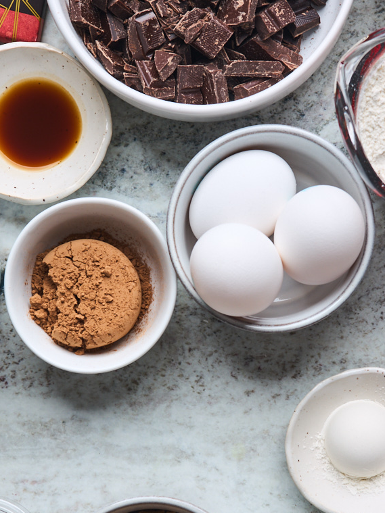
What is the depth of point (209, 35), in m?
0.813
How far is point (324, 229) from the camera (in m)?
0.795
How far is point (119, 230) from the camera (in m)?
0.822
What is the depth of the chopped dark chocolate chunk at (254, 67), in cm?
81.4
